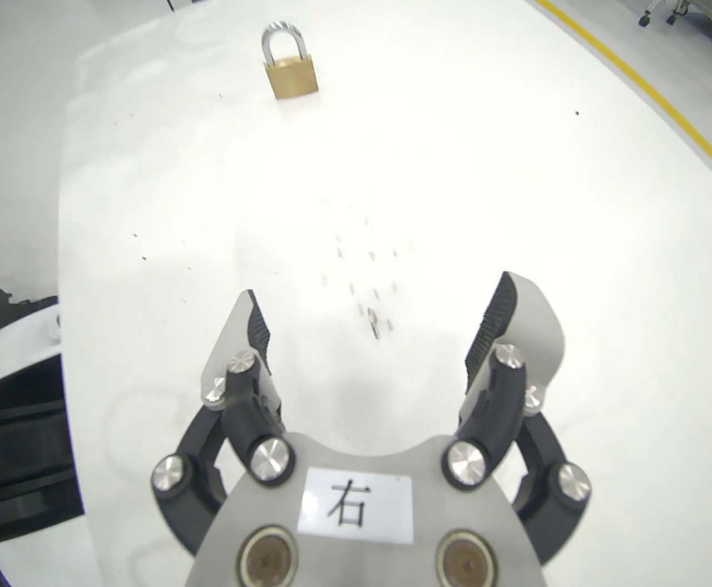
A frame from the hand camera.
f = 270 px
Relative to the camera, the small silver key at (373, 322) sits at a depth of 176 mm.
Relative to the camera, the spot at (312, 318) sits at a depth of 180 mm.
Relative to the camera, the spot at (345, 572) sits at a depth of 42 mm.
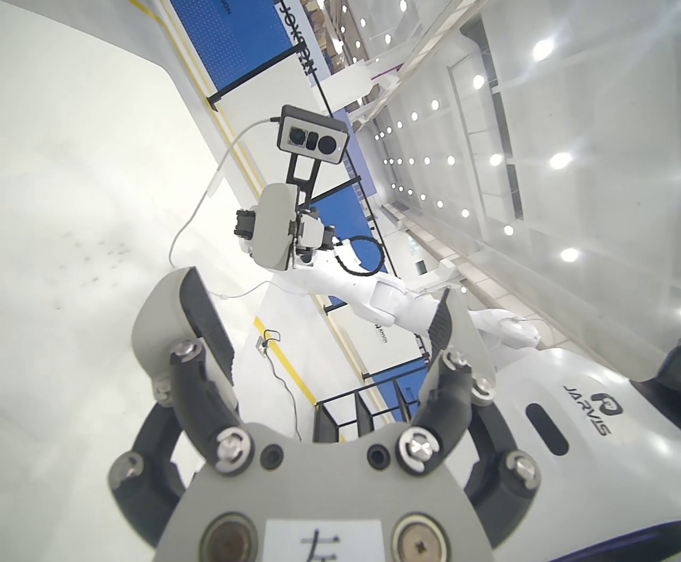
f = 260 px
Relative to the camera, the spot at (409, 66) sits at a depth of 5158 mm.
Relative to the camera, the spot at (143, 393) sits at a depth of 280 mm.
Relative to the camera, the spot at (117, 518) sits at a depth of 208 mm.
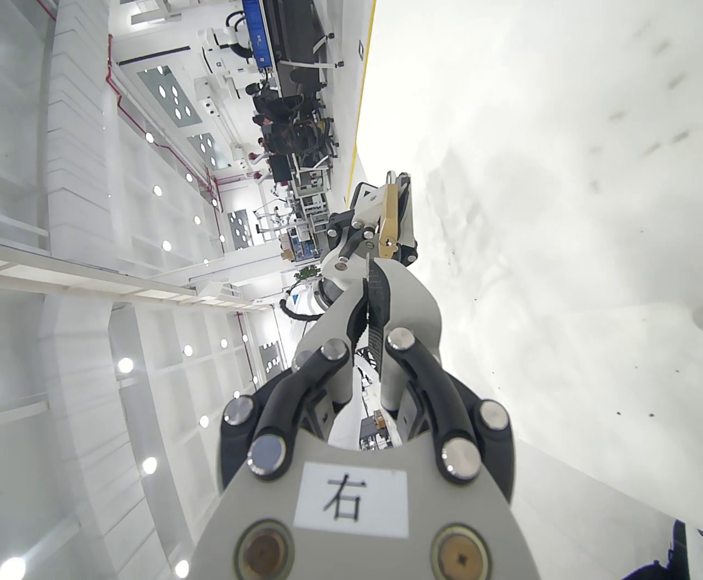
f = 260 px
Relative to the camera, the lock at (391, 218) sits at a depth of 182 mm.
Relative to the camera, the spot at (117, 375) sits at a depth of 2953 mm.
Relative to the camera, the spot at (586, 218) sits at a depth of 158 mm.
